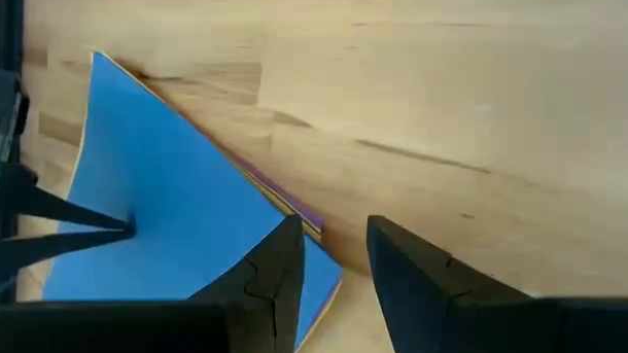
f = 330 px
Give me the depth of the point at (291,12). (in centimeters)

roughly 16.4 cm

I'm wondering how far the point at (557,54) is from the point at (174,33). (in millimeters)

roughly 206 mm

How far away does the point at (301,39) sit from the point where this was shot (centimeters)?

roughly 16.2 cm

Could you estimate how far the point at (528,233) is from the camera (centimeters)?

roughly 11.5 cm

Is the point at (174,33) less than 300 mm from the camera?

yes

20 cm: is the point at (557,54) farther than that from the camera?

no

